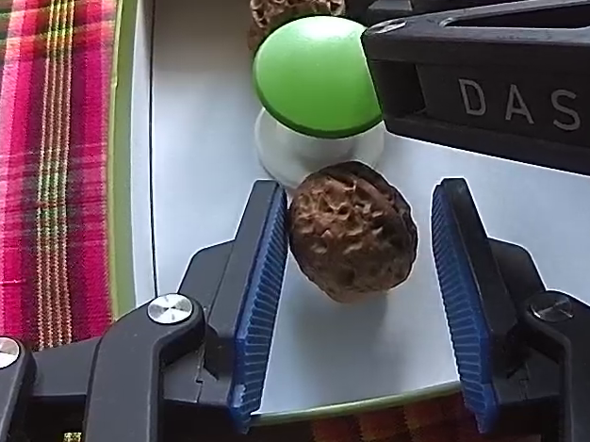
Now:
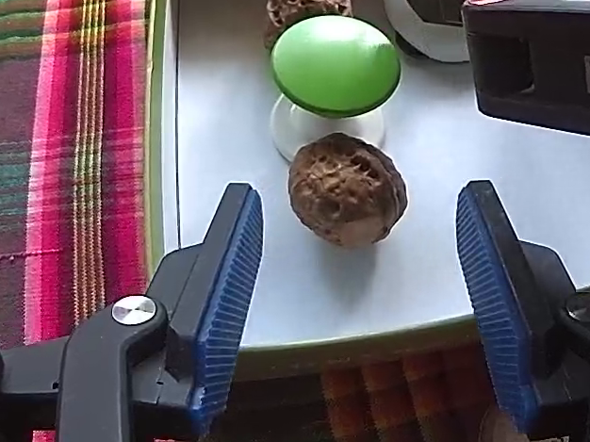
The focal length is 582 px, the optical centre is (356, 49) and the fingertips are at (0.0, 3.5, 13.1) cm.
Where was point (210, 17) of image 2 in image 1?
[189, 13]
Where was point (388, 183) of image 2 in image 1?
[393, 216]
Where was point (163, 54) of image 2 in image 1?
[133, 59]
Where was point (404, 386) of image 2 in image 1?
[405, 436]
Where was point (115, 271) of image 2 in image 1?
[82, 306]
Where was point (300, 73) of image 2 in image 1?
[285, 85]
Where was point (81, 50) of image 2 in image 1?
[47, 55]
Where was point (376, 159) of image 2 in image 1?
[378, 189]
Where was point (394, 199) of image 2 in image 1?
[404, 236]
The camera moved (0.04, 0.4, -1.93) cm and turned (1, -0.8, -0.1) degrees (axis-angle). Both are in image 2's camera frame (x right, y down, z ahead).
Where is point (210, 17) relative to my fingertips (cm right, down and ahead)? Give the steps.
In image 1: (189, 13)
Lens distortion: too large to triangulate
Estimated depth: about 19.6 cm
Right of the camera = (x - centre x) * depth / focal length = (210 - 356) * 19.6 / 582 = -4.9 cm
Down from the camera = (y - centre y) * depth / focal length = (17 - 49) * 19.6 / 582 = -1.1 cm
From the fingertips = (right, down, depth) - fingertips = (-4.9, -1.1, 19.6) - (0.0, 3.5, 13.1) = (-4.9, -4.6, 6.5) cm
Is that point where the fingertips would close? no
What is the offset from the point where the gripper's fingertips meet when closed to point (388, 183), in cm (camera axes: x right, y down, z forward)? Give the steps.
In image 1: (393, 216)
Lens distortion: small
With the camera's turn undone = (393, 216) rotated by (-1, 0.8, 0.1) degrees = (401, 227)
Parallax in y = 227 - 183 = 44 px
Pixels from centre = 227 - 49 = 178 px
Depth = (focal length * move down - pixels from centre * move ahead) / parallax = (582 * 0.4 - 178 * (-1.93)) / 44 = (232.8 - (-343.54)) / 44 = 576.34 / 44 = 13.1 cm
Right of the camera = (x - centre x) * depth / focal length = (388 - 356) * 13.1 / 582 = 0.7 cm
Down from the camera = (y - centre y) * depth / focal length = (183 - 49) * 13.1 / 582 = 3.0 cm
From the fingertips = (right, down, depth) - fingertips = (0.7, 3.0, 13.1) - (0.0, 3.5, 13.1) = (0.7, -0.5, 0.0) cm
Is that point where the fingertips would close? yes
